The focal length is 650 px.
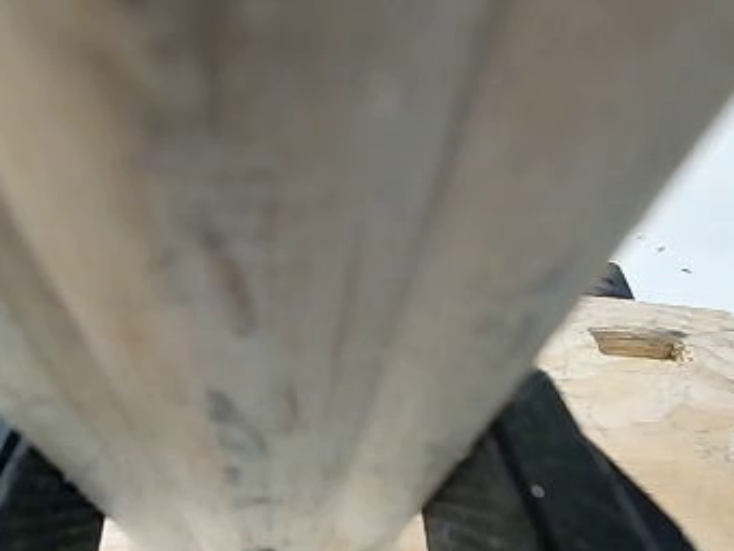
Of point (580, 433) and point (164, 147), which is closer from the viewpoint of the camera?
point (164, 147)

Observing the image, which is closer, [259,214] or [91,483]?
[259,214]

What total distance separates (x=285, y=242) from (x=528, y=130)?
1.5cm

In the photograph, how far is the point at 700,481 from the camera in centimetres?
15.2

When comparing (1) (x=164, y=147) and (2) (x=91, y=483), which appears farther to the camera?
(2) (x=91, y=483)

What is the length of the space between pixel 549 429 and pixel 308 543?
0.102 ft

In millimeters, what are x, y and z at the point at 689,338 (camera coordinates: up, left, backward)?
(-17, -85, -188)

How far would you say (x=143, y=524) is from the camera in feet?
0.239

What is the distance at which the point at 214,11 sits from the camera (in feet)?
0.097

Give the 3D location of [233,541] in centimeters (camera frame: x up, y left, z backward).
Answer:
(-3.1, 1.6, -7.4)

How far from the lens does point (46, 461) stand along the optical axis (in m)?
0.061

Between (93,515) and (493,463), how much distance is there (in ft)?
0.149

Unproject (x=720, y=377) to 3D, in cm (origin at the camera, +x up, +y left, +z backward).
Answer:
(-2.6, -8.8, -17.8)

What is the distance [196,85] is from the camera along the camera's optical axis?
3.2 cm

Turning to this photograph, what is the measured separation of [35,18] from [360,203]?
19 mm

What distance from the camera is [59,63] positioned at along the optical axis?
0.030 meters

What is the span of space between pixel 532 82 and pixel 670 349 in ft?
0.554

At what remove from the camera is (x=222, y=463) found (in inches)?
2.33

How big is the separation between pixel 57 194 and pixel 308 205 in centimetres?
1.4

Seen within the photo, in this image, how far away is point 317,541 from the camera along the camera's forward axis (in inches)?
2.98

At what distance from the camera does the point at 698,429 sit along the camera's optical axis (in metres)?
0.163
